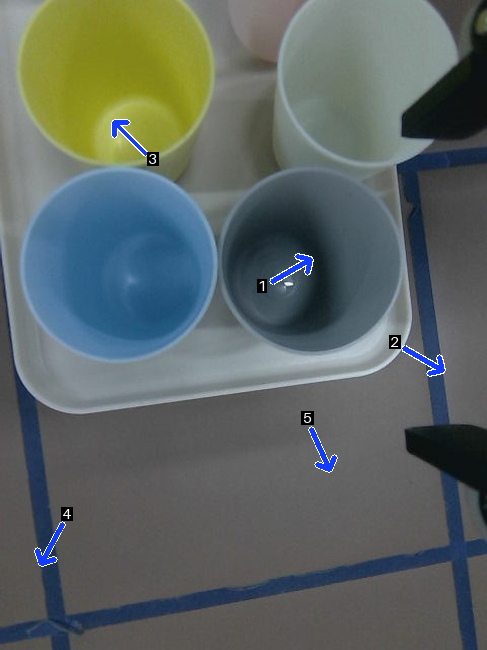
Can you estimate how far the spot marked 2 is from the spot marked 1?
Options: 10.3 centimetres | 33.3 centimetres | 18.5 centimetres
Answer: 10.3 centimetres
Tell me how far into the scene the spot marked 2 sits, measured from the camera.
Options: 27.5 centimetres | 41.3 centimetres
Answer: 27.5 centimetres
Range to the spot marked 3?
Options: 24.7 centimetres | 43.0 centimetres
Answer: 24.7 centimetres
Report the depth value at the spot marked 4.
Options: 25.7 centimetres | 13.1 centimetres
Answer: 25.7 centimetres
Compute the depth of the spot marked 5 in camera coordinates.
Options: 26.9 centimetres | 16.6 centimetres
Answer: 26.9 centimetres
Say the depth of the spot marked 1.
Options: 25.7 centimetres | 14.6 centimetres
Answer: 25.7 centimetres
